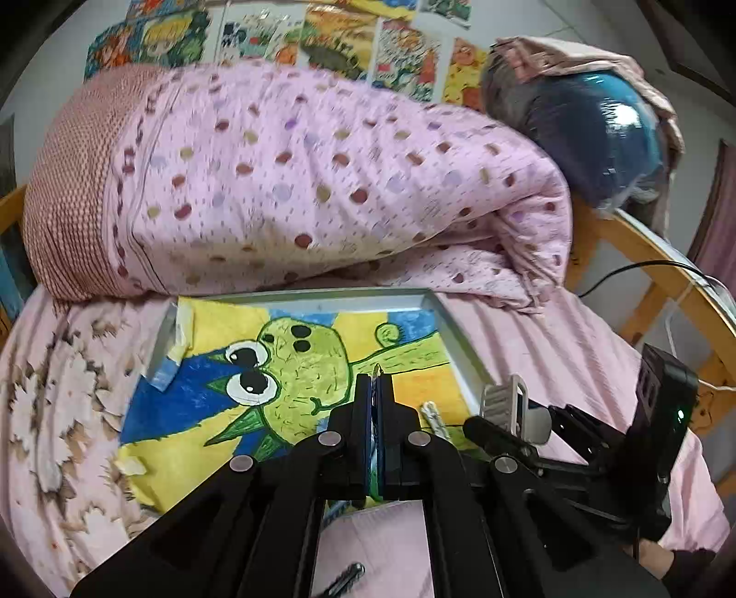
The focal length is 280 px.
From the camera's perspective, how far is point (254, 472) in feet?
0.205

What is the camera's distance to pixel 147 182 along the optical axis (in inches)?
8.65

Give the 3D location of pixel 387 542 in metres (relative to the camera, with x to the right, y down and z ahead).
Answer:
(0.014, 0.187, 0.170)

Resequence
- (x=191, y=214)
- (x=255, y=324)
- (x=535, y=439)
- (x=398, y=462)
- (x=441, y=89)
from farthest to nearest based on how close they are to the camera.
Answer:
(x=441, y=89)
(x=255, y=324)
(x=191, y=214)
(x=535, y=439)
(x=398, y=462)

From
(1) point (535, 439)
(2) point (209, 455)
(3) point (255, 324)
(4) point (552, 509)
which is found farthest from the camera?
(3) point (255, 324)

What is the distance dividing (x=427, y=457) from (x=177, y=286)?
1.160 ft

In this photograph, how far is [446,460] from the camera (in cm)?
6.8

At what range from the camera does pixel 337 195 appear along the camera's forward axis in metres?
0.273

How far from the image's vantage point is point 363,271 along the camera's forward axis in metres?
0.429

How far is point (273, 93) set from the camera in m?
0.275

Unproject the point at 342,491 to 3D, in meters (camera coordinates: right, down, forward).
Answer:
(-0.008, 0.051, 0.067)

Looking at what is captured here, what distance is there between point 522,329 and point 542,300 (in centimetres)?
7.4

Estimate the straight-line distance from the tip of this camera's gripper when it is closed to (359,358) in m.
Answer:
0.188

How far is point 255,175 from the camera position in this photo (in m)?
0.249

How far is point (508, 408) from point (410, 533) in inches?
5.16

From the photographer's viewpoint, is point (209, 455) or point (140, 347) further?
point (140, 347)

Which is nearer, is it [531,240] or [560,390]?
[560,390]

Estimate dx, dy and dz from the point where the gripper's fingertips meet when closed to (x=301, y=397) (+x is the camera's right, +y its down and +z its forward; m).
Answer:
(-0.067, 0.053, 0.137)

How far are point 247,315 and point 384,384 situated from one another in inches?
10.09

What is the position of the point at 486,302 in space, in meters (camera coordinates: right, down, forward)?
(0.188, -0.012, 0.428)

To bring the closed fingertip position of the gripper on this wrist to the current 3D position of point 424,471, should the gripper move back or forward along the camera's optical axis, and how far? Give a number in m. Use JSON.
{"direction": "back", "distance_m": 0.061}

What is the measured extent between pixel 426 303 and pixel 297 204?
0.718ft

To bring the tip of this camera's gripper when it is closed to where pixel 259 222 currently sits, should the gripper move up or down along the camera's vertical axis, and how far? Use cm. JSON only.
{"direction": "up", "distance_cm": 12.2}

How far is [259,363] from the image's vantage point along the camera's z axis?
0.288 m

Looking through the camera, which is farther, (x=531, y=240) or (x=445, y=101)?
(x=445, y=101)

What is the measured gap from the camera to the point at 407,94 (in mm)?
839

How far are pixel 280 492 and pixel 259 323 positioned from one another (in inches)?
11.44
